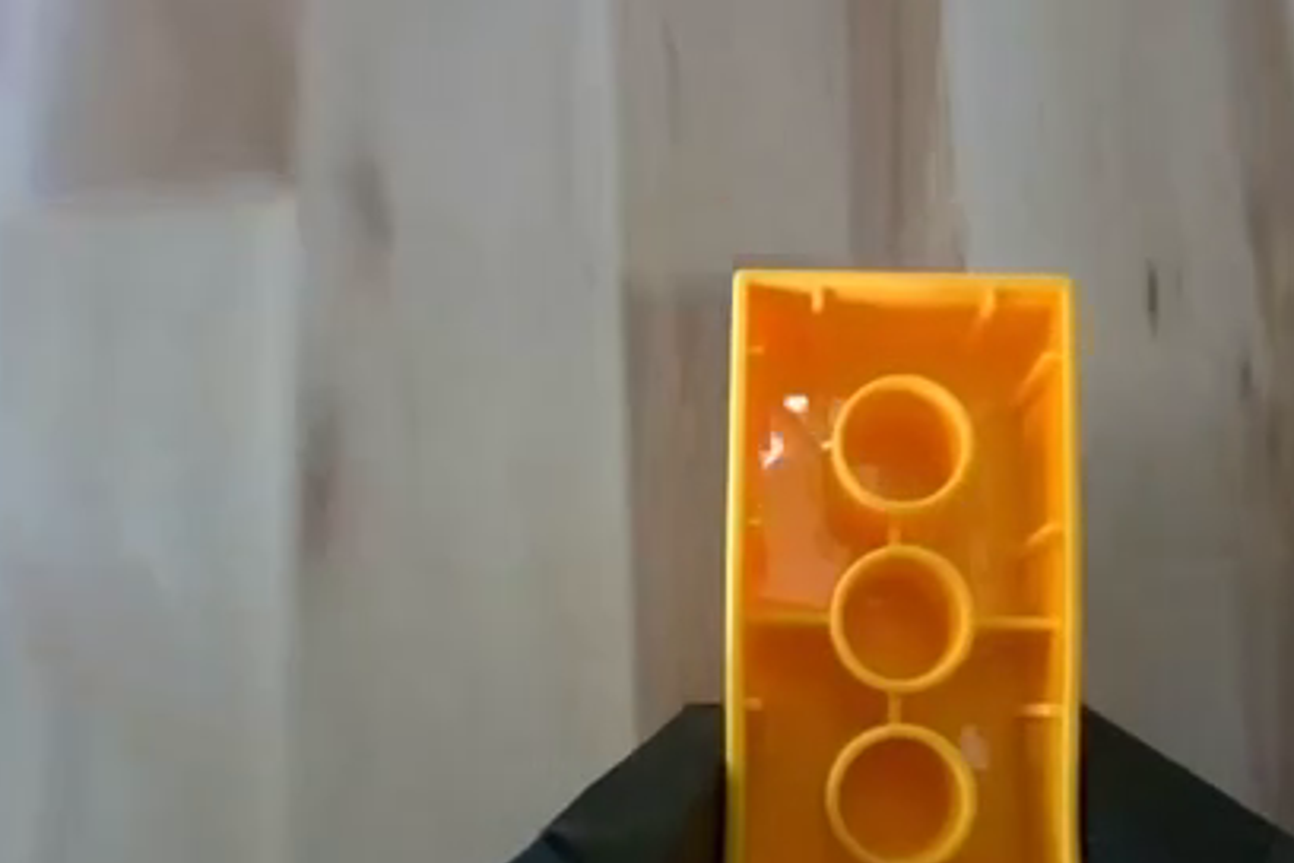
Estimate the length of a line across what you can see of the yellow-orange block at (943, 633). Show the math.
True size ≈ 3.0 cm
Edge pixels: (729, 630), (1078, 635)
Size in pixels = √((1078 − 729)² + (635 − 630)²) = 349 px
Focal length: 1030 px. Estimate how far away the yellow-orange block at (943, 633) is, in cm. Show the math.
Distance from the camera = focal length × true size / size in pixels = 1030 × 3.0 / 349 = 8.9 cm
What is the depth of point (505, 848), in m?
0.123
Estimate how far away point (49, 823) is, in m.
0.128
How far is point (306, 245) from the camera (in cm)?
13.7
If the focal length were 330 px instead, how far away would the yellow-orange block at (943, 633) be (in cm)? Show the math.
Distance from the camera = focal length × true size / size in pixels = 330 × 3.0 / 349 = 2.8 cm
